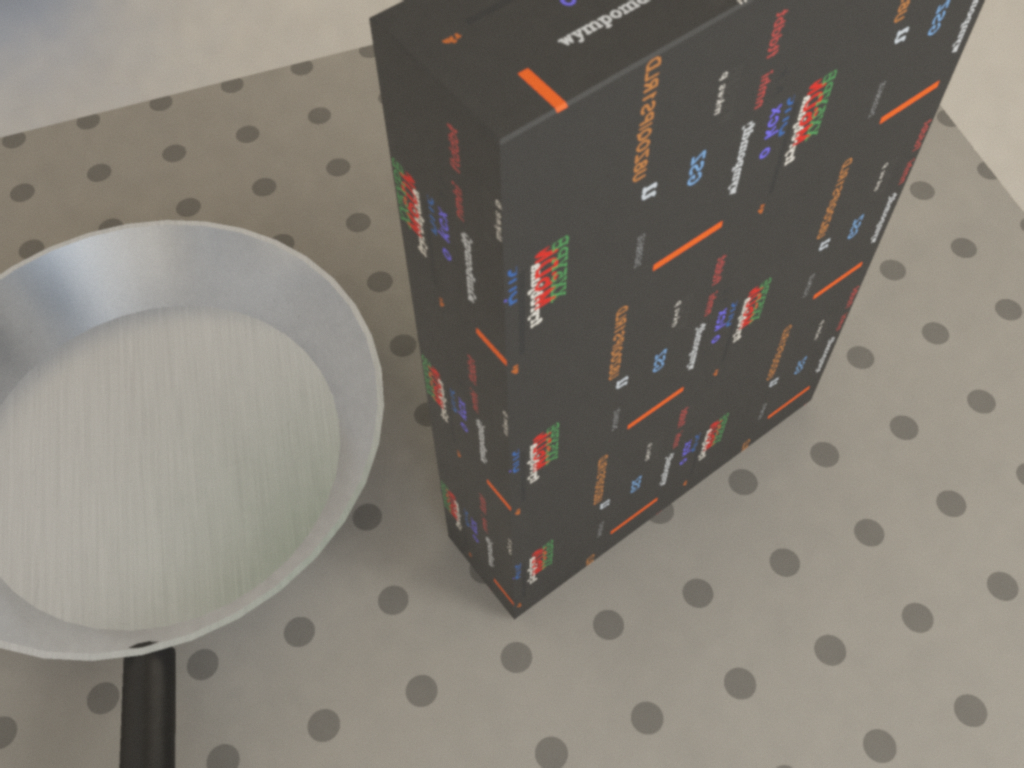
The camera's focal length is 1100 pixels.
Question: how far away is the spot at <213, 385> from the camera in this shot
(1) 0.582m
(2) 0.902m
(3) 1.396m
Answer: 1

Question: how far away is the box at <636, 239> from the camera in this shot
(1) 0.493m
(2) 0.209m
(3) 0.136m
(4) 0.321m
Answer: 4

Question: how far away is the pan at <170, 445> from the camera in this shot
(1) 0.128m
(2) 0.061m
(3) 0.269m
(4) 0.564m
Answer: 4

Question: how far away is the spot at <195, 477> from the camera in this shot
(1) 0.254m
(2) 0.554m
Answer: 2

